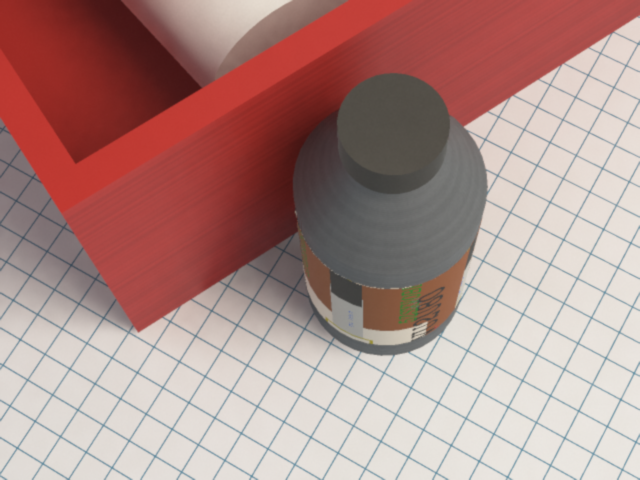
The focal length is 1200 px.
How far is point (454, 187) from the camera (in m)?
0.338
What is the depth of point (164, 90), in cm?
46.9
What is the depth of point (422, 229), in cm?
33.7
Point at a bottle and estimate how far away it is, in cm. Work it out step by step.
Location: (388, 215)
Opposite edges: (293, 190), (477, 236)
Span in the image = √((477 - 293)² + (236 - 190)²) = 190 px
Physical span ≈ 5.6 cm
Depth = focal length × physical span / span in the image = 1200 × 5.6 / 190 = 35.4 cm
